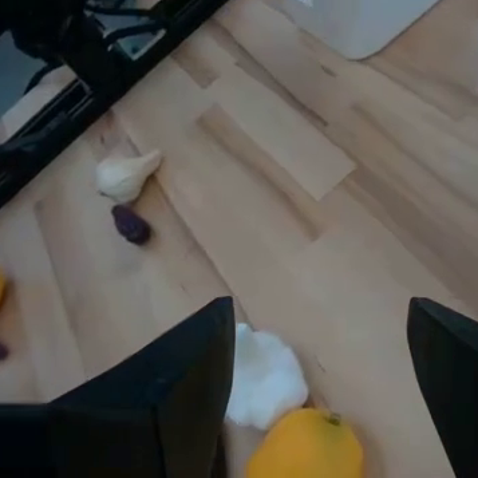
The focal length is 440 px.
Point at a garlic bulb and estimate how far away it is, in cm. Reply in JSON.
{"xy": [265, 378], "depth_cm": 24.7}
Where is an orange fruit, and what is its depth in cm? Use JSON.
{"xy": [307, 445], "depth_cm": 21.5}
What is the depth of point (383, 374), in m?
0.258
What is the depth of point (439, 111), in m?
0.323
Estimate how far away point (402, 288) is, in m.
0.276
